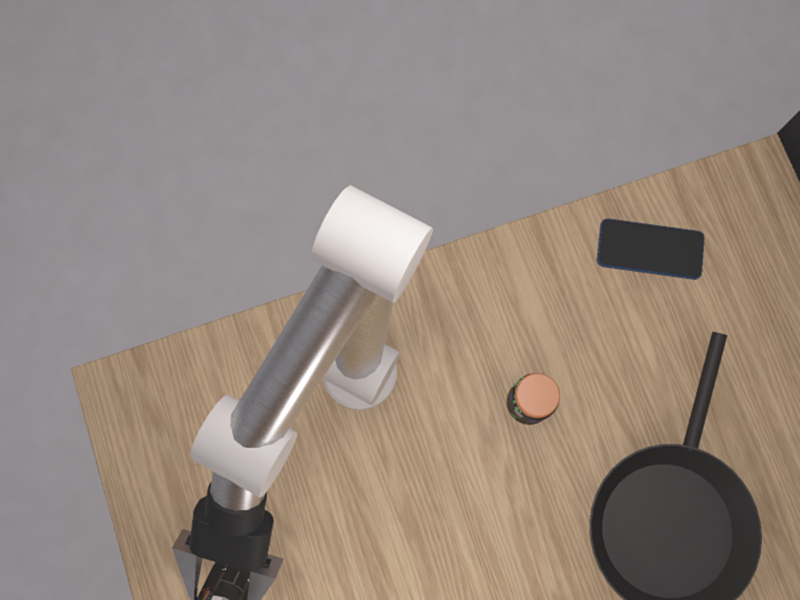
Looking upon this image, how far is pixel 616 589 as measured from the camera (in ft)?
4.202

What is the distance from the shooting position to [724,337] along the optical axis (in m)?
1.328

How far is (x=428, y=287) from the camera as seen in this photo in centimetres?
141.8

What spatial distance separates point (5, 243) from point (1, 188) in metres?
0.142

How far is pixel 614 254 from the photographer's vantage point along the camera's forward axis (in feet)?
4.666

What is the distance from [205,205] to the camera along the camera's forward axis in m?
2.287

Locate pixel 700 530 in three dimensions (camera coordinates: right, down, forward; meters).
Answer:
(0.430, 0.330, 1.337)

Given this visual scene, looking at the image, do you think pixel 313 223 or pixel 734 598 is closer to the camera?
pixel 734 598

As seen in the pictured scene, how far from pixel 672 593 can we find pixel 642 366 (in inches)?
12.77

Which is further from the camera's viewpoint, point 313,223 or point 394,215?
point 313,223

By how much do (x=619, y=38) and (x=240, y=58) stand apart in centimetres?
96.8

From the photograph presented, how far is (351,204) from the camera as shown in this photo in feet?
2.888

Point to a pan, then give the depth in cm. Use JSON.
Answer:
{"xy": [677, 516], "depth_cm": 134.1}

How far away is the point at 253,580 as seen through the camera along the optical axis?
1.144 metres

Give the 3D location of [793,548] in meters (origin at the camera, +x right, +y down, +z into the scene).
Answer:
(0.563, 0.355, 1.336)

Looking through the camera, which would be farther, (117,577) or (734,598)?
(117,577)

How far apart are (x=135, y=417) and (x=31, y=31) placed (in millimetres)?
1438

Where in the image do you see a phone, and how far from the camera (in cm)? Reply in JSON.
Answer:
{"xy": [650, 249], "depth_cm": 142.4}

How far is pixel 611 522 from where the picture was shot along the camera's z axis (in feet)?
4.394
